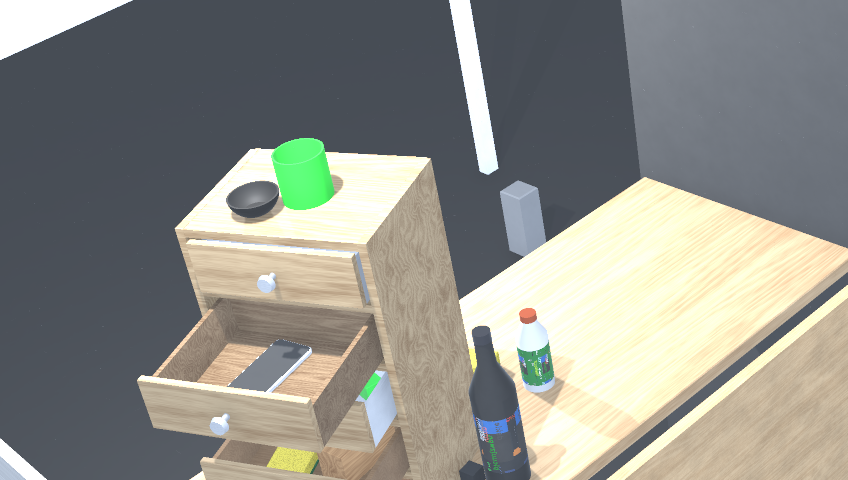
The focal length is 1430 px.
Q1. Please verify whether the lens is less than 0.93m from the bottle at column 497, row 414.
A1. No.

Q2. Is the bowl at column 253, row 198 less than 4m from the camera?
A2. Yes.

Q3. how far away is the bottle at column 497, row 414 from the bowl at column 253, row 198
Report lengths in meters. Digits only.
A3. 0.52

